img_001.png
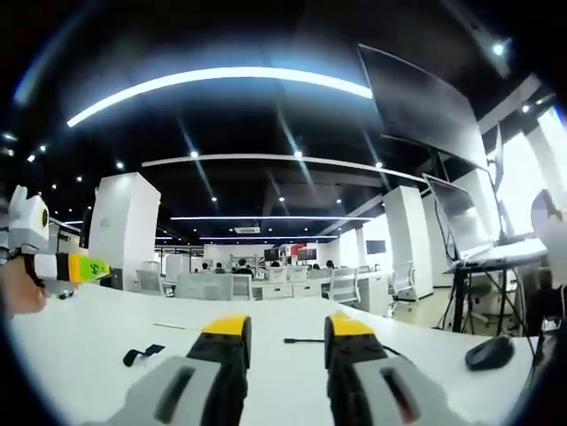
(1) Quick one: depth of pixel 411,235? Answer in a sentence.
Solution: The depth of pixel 411,235 is 3.26 m.
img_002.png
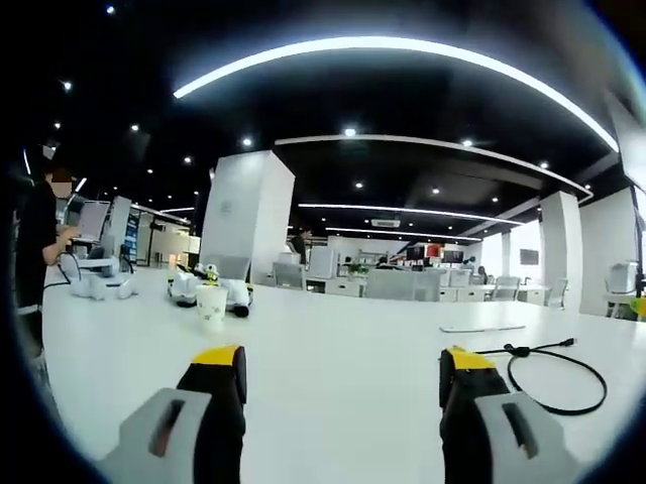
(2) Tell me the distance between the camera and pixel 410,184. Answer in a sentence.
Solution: The picture puts pixel 410,184 at a depth of 4.22 m.
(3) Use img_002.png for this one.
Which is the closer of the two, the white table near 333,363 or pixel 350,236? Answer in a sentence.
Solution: Of the white table near 333,363 and pixel 350,236, the lower depth value goes to the white table near 333,363.
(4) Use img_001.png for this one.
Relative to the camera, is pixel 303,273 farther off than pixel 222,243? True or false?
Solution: false
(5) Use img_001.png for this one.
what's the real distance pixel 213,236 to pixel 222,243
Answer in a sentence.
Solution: The 3D distance between pixel 213,236 and pixel 222,243 comes to 0.38 m.
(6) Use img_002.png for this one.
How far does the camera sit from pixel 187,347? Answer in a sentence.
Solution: Judging by eye, pixel 187,347 is 0.24 m from the camera.
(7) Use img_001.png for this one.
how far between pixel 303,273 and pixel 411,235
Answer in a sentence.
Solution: The estimated distance from pixel 411,235 to pixel 303,273 is 2.46 m.
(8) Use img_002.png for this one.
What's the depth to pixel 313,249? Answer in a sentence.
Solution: Along the camera's viewing axis, pixel 313,249 is 2.68 m out.
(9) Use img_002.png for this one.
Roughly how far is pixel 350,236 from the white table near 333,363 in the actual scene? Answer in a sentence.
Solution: The estimated distance from the white table near 333,363 to pixel 350,236 is 5.36 m.
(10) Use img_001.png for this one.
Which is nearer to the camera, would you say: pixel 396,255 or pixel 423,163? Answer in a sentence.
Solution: The nearer to the camera, of pixel 396,255 and pixel 423,163, is pixel 423,163.
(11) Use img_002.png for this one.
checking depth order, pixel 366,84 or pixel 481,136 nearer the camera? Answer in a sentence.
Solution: When pixel 366,84 and pixel 481,136 are compared by distance to the camera, the closer is pixel 366,84.
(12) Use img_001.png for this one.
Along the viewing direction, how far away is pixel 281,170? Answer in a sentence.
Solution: Pixel 281,170 is at a depth of 3.63 m.
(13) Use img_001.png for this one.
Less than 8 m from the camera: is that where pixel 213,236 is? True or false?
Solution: true
